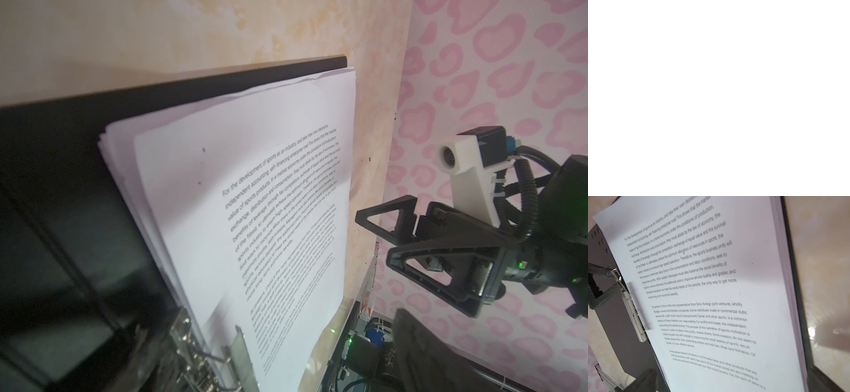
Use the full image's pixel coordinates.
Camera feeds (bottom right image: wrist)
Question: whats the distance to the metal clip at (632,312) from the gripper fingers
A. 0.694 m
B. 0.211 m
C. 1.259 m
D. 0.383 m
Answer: B.

